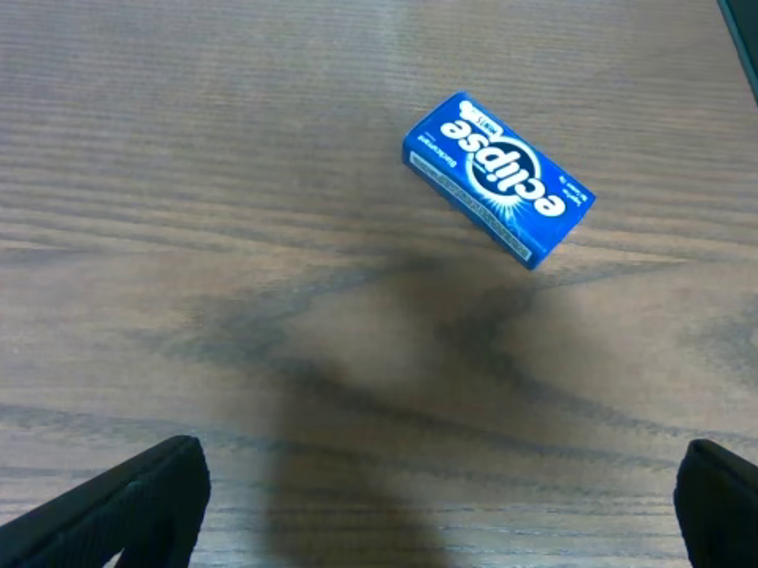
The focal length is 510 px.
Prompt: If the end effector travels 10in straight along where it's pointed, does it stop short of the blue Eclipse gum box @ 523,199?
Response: no

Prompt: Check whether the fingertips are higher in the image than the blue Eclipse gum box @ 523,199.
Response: no

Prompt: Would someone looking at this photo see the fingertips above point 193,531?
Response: yes

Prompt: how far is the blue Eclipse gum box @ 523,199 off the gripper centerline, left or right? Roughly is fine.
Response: right by 3cm

